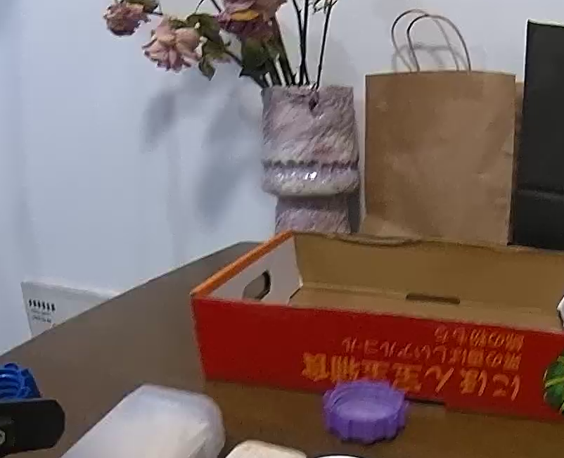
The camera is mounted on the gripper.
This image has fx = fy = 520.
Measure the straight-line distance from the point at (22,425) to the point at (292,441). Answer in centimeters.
20.0 cm.
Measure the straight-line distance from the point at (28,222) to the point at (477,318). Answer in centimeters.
113.4 cm.
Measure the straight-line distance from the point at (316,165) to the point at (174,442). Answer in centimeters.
47.1 cm.
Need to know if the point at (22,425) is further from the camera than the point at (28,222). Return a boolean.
False
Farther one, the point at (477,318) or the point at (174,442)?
The point at (477,318).
